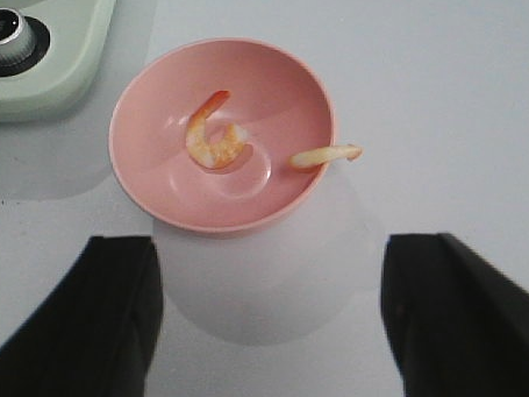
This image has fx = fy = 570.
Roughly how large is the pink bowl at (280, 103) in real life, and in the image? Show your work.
Real size ~ 13.3 cm
Opposite edges: (109, 136), (334, 136)
Size in pixels = 334 - 109 = 225 px
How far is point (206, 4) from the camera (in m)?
0.471
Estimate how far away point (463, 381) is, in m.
0.077
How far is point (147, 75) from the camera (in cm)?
36.5
